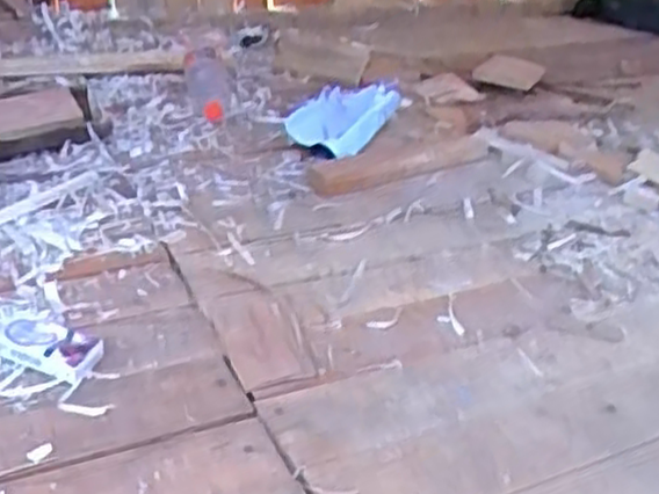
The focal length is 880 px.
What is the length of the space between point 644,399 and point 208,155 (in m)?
0.64

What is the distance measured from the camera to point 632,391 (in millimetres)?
892

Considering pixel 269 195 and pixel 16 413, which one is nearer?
pixel 16 413

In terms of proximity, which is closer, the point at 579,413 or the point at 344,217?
the point at 579,413

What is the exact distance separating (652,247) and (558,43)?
2.215 ft

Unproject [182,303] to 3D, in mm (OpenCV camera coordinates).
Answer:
(-155, 60, 928)

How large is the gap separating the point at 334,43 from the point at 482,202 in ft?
1.70

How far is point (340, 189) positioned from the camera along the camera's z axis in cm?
113.3

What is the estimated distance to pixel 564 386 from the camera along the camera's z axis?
88.5cm

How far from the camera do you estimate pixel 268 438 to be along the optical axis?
0.78m

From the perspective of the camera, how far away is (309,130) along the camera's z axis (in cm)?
126.3

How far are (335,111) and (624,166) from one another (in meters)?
0.43

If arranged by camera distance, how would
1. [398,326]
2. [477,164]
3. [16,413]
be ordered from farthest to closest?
[477,164], [398,326], [16,413]

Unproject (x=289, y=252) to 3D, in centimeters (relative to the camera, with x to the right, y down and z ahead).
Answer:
(-4.7, 0.6, 103.4)

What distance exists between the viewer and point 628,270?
3.513 feet

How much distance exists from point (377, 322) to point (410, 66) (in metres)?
0.70

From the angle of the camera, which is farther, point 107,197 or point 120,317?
point 107,197

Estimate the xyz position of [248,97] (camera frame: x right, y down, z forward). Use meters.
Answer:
(-0.122, -0.226, 1.331)

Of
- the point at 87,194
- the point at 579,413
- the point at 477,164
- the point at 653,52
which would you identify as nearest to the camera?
the point at 579,413

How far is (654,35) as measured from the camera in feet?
5.98

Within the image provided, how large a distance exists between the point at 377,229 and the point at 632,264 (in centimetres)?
31.6

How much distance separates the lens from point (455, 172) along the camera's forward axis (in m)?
1.22

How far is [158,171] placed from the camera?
115.8 centimetres
